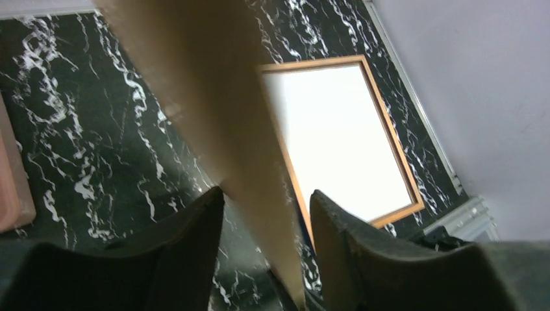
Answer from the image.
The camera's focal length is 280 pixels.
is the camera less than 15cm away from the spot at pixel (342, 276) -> Yes
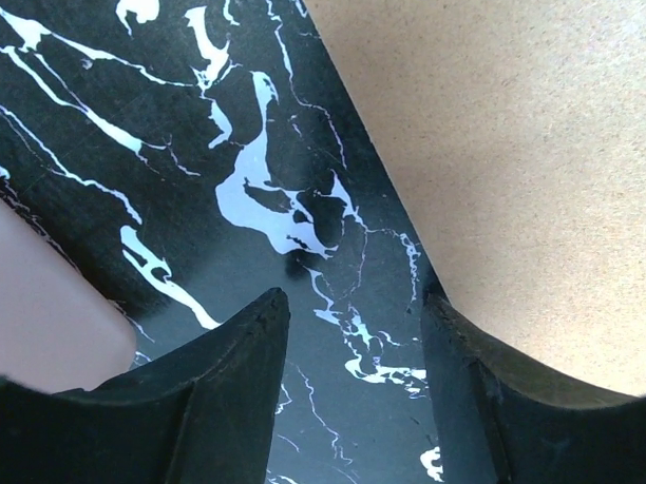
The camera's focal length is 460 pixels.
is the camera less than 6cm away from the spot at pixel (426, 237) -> No
